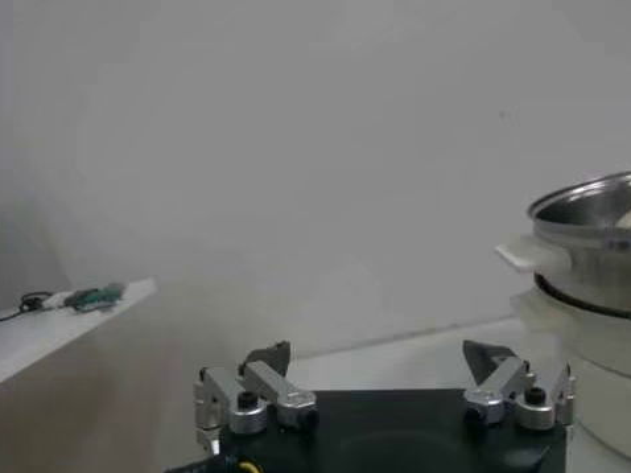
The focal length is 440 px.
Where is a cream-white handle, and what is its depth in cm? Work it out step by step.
Position in the image: (531, 255)
Opposite edges: (496, 252), (569, 257)
Size in the image = √((569 - 496)² + (257 - 252)²) = 73 px
Real size ≈ 6.8 cm
Depth = focal length × real size / size in the image = 440 × 6.8 / 73 = 41.0 cm
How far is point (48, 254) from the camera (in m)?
0.773
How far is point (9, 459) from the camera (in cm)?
88.2
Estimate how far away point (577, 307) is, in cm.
36.6
